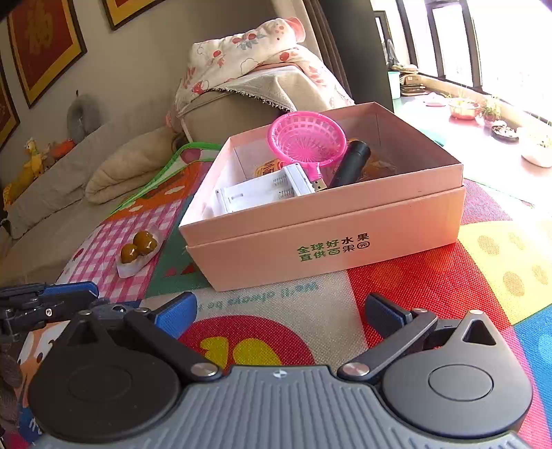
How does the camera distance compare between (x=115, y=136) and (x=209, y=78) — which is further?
(x=115, y=136)

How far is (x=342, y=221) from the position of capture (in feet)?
0.51

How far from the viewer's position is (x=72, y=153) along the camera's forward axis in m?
1.06

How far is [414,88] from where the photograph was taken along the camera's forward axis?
7.891 ft

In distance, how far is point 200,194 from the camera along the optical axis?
20.5 cm

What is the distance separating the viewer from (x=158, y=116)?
0.97 meters

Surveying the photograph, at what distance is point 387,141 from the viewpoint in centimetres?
27.0

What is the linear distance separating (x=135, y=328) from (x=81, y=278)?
326mm

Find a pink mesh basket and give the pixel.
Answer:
(307, 138)

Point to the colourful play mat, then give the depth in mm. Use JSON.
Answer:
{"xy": [431, 283], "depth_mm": 150}

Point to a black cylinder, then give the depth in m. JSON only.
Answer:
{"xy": [352, 162], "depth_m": 0.212}

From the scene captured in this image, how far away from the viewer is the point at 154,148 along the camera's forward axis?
647mm

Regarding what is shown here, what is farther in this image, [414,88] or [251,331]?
[414,88]

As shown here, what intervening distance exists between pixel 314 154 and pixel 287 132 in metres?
0.04

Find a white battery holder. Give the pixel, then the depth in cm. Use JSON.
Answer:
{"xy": [262, 193], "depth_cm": 21.6}

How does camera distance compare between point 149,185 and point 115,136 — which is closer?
point 149,185

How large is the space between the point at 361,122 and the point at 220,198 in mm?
209

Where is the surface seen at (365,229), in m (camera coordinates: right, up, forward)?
(0.055, 0.002, 0.159)

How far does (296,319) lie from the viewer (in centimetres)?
16.5

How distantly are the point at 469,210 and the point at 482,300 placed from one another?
103 millimetres

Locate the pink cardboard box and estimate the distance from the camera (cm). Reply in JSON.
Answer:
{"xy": [324, 235], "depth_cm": 16.3}

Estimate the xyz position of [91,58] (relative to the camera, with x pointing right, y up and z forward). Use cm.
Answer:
(-107.8, 99.7, 90.5)
